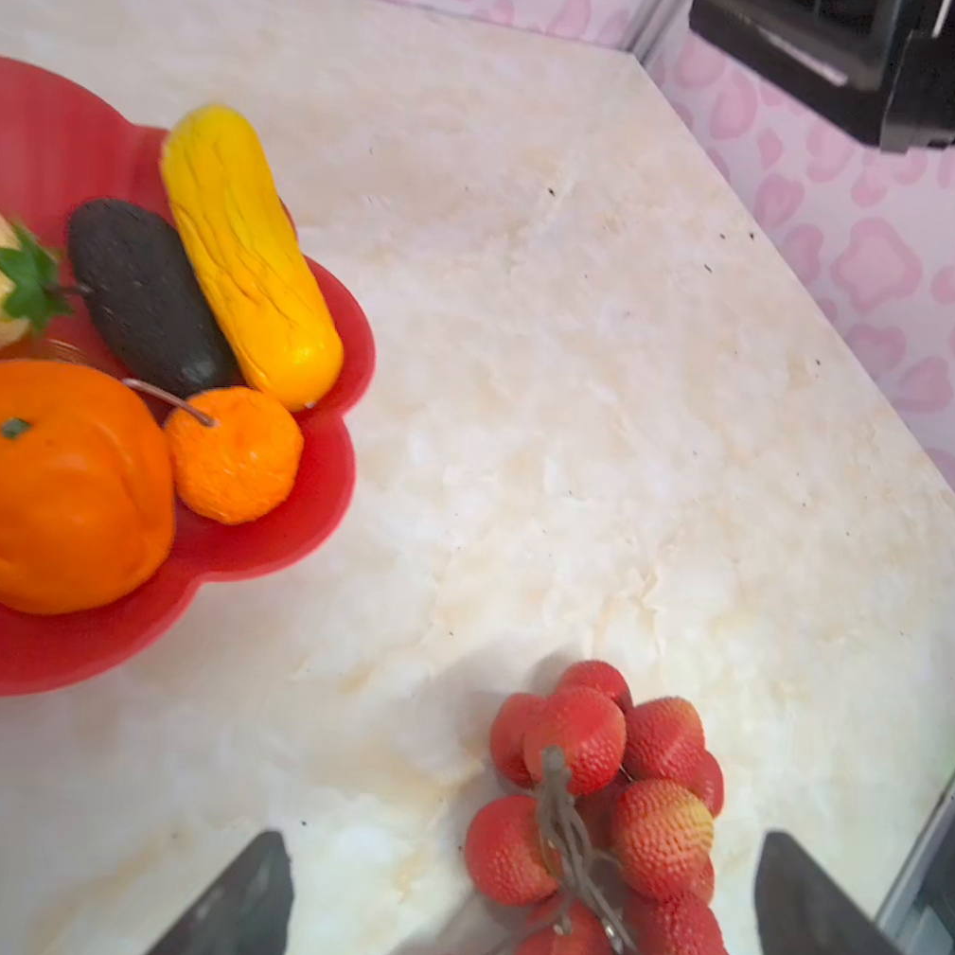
**In pixel coordinates where y counts downward from the top row, which of the yellow oblong fruit at [229, 211] or the small orange at [235, 460] has the smaller y value?**
the yellow oblong fruit

**To nudge the yellow oblong fruit at [229, 211] with the gripper, which way should the gripper head, left or right, from the camera's view?**
left

